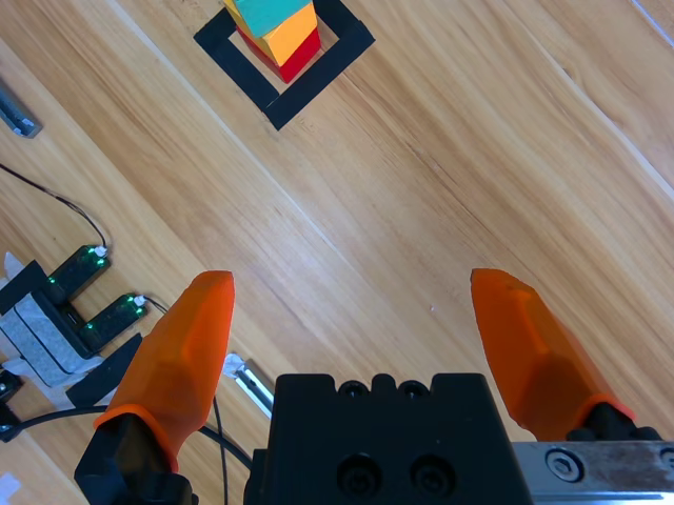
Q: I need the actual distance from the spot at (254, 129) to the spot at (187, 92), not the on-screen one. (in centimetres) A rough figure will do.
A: 6
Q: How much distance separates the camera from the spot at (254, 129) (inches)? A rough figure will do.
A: 13
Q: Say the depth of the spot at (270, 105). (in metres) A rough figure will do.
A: 0.33
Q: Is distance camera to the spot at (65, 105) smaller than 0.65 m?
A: yes
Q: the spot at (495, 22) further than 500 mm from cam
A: no
